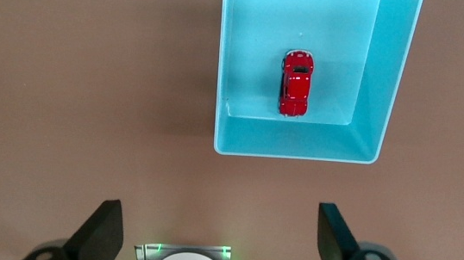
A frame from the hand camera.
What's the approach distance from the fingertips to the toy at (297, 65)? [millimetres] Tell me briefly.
350 mm.
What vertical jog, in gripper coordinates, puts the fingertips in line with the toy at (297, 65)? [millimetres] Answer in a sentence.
It's 58 mm up.
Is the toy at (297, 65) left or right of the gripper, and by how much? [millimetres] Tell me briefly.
Roughly 94 mm right.
